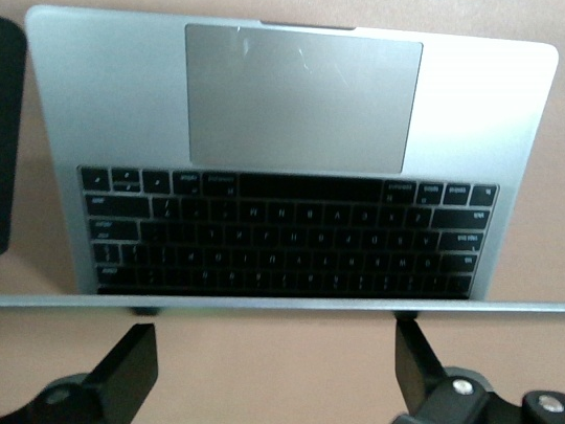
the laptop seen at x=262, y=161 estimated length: 303 millimeters
